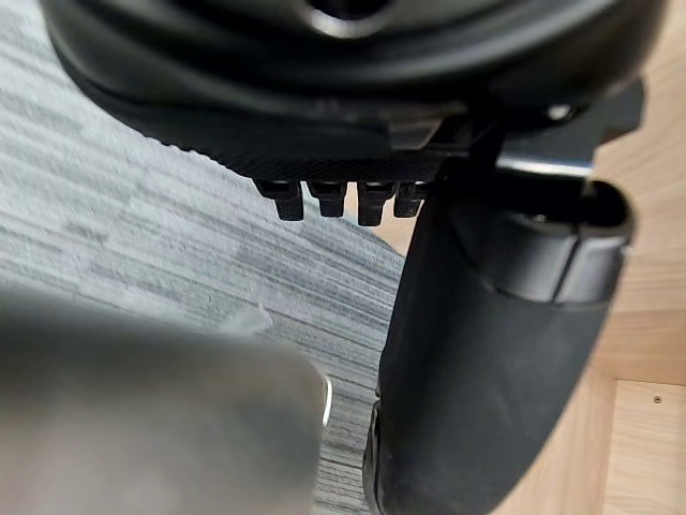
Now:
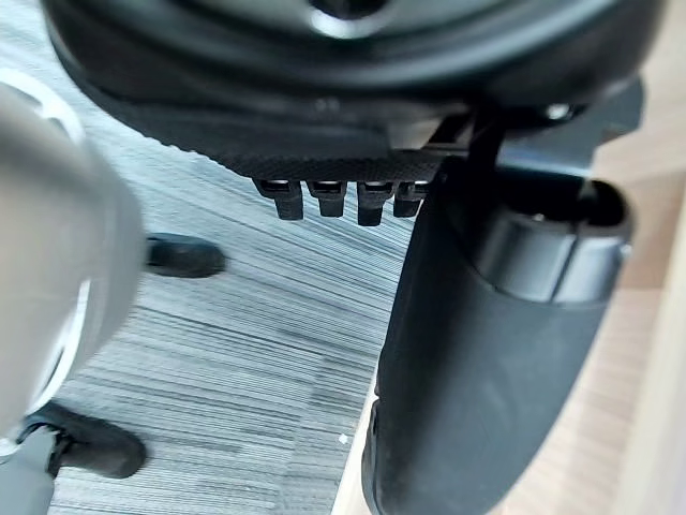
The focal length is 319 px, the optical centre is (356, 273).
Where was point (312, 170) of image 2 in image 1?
on the gripper
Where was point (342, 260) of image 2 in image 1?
hidden
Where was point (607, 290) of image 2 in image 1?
on the gripper
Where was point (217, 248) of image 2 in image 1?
[260, 347]
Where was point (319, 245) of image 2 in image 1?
[368, 338]
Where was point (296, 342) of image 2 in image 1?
[342, 457]
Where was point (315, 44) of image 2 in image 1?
on the gripper
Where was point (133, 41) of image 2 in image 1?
on the gripper
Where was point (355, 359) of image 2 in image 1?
hidden
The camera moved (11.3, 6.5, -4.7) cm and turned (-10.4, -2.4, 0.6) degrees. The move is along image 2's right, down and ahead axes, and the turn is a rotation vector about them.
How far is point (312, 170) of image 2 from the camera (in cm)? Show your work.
In image 1: it moves with the camera, so can't triangulate
Depth by eye ~ 8.2 cm
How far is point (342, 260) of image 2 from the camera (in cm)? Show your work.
In image 1: hidden, so can't triangulate
Depth by eye ~ 62.0 cm
